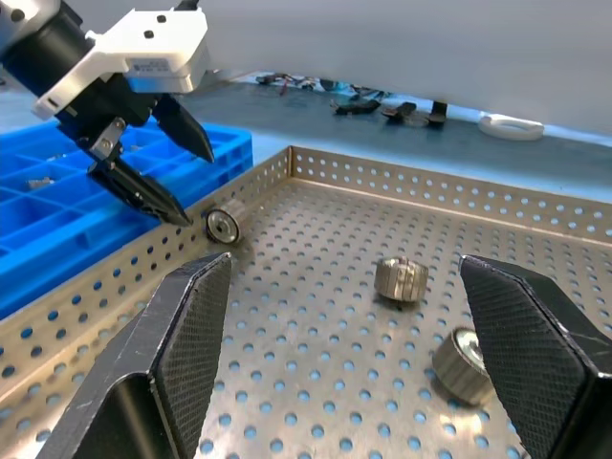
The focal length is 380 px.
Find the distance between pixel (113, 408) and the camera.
It's about 0.054 meters away.
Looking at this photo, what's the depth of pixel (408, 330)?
Depth: 0.247 meters.
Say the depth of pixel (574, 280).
I'd estimate 0.294 meters.
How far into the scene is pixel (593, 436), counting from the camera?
Close to 0.058 meters.
